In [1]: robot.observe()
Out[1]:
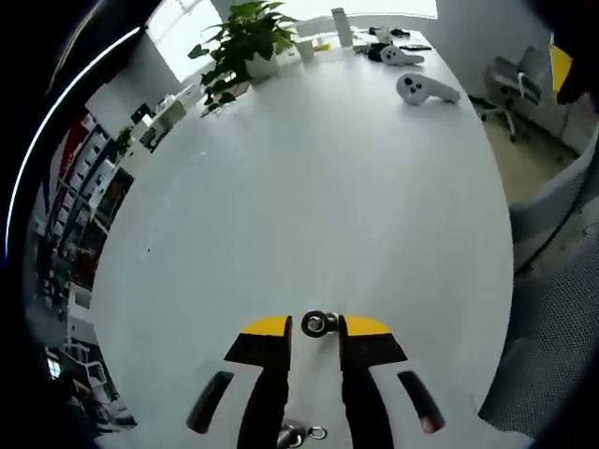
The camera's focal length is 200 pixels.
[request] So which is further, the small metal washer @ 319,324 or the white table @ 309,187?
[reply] the white table
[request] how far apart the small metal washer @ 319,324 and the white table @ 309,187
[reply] around 17.9 cm
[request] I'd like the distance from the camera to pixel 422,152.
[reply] around 22.9 cm
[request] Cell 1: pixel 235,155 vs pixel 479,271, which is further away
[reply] pixel 235,155
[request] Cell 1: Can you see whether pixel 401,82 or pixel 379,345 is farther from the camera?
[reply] pixel 401,82
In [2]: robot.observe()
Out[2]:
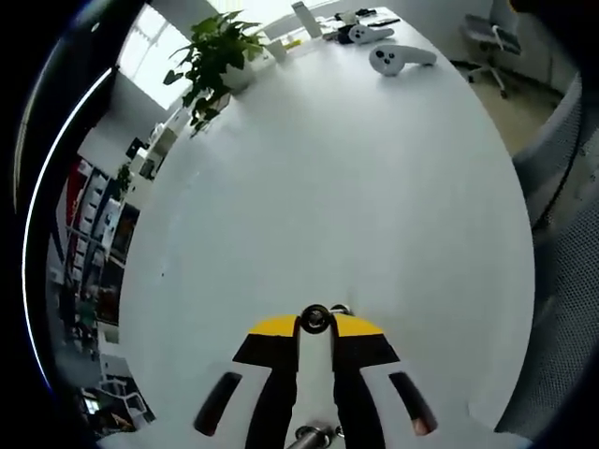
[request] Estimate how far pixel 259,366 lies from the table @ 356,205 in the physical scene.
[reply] around 17.2 cm
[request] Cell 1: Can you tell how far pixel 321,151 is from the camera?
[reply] around 28.2 cm
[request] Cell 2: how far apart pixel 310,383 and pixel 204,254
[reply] around 24.6 cm
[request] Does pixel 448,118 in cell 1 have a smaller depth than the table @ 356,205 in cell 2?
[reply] no
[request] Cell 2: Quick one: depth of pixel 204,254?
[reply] around 28.8 cm
